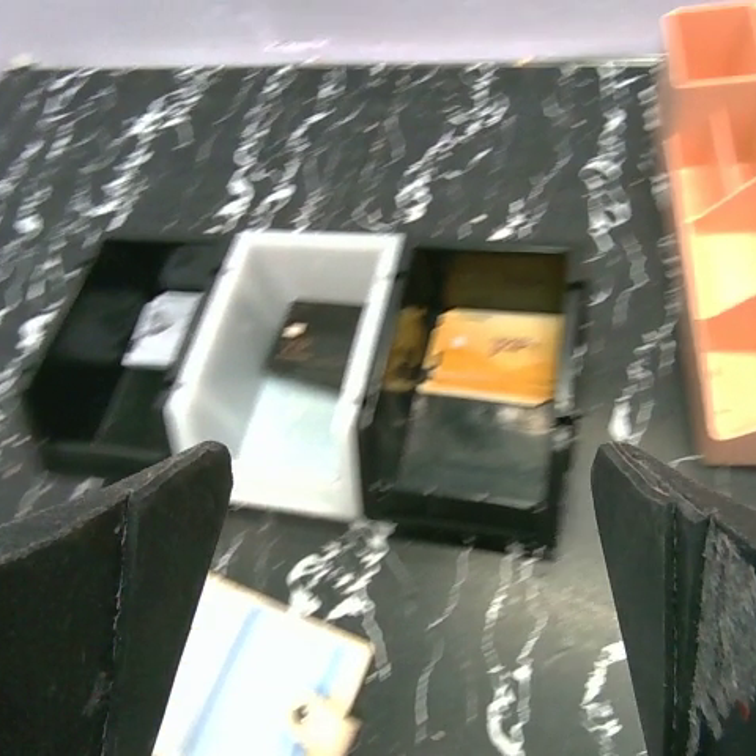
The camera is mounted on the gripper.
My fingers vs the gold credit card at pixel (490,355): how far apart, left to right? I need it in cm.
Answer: 4.5 right
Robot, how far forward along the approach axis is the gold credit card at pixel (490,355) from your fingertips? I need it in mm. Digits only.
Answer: 211
